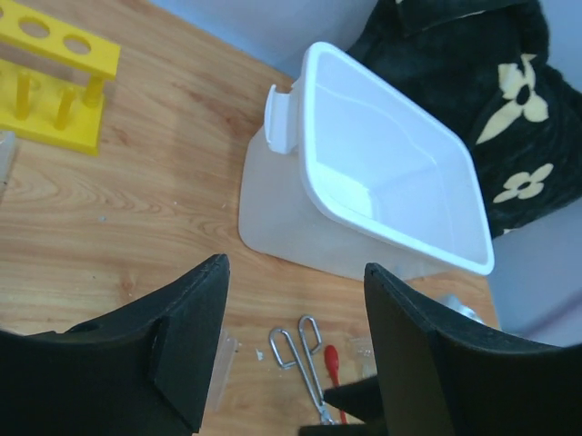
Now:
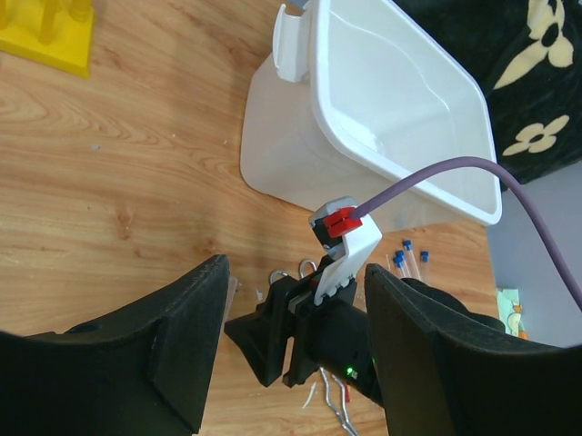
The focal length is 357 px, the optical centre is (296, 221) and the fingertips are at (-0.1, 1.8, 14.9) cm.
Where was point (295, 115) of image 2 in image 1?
[286, 183]
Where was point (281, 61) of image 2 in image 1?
[272, 136]
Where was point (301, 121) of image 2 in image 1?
[292, 189]
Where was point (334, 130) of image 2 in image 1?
[321, 197]
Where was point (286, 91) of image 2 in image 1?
[279, 160]
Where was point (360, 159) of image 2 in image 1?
[345, 222]
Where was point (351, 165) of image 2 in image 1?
[339, 227]
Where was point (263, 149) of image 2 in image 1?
[259, 213]
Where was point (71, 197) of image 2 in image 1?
[78, 268]
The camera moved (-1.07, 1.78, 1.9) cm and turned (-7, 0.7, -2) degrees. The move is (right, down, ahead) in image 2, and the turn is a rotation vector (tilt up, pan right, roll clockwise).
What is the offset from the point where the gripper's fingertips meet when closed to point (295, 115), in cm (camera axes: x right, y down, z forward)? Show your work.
Match in image 1: (286, 183)
Lens distortion: small
Without the rotation = (286, 183) rotated by (7, -0.7, 2) degrees = (284, 138)
Parallax in y = 138 − 115 = 23 px
Pixels from centre = 138 − 221 = -83 px
Depth = (focal length × move down − pixels from centre × move ahead) / parallax = (357 × 1.78 − (-83) × 1.9) / 23 = (635.46 − (-157.7)) / 23 = 793.16 / 23 = 34.5 cm
Right of the camera = (x − centre x) × depth / focal length = (295 − 296) × 34.5 / 357 = -0.1 cm
Down from the camera = (y − centre y) × depth / focal length = (115 − 221) × 34.5 / 357 = -10.2 cm
Offset = (right, down, depth) − fingertips = (-0.1, -10.2, 34.5) − (-0.1, 1.8, 14.9) = (0.0, -12.0, 19.6) cm
Would closing now pinch that exact spot? no
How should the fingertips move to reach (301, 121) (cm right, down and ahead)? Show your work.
Match in image 1: (292, 189)
Lens distortion: small
Without the rotation = (292, 189) rotated by (7, -0.7, 2) degrees = (289, 144)
Parallax in y = 144 − 121 = 23 px
Pixels from centre = 144 − 221 = -77 px
Depth = (focal length × move down − pixels from centre × move ahead) / parallax = (357 × 1.78 − (-77) × 1.9) / 23 = (635.46 − (-146.3)) / 23 = 781.76 / 23 = 34.0 cm
Right of the camera = (x − centre x) × depth / focal length = (301 − 296) × 34.0 / 357 = 0.5 cm
Down from the camera = (y − centre y) × depth / focal length = (121 − 221) × 34.0 / 357 = -9.5 cm
Offset = (right, down, depth) − fingertips = (0.5, -9.5, 34.0) − (-0.1, 1.8, 14.9) = (0.6, -11.3, 19.1) cm
Would closing now pinch that exact spot? no
